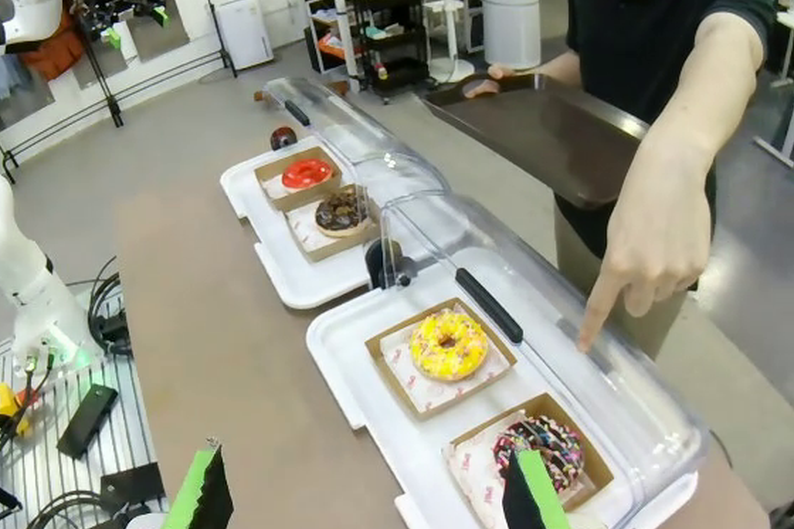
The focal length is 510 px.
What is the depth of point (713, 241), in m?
1.80
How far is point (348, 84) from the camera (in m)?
3.31
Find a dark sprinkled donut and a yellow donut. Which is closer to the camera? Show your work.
Dark sprinkled donut: pixel (542, 436), depth: about 50.4 cm
Yellow donut: pixel (450, 348), depth: about 63.3 cm
Compare the depths: 50.4 < 63.3
Answer: dark sprinkled donut
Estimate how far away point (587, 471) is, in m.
0.47
